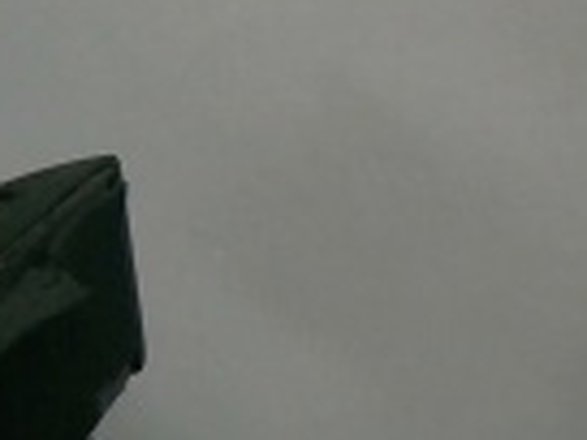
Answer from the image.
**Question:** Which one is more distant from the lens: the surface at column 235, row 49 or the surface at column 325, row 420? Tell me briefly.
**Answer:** The surface at column 235, row 49 is further away.

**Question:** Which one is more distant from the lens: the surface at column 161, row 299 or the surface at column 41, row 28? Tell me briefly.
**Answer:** The surface at column 41, row 28 is further away.

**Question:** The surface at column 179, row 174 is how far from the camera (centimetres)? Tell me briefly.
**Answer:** It's 18cm away.

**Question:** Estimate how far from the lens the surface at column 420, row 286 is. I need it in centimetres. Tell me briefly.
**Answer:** The surface at column 420, row 286 sits about 16cm away.

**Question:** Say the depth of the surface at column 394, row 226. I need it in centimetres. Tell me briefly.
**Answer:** 17cm.

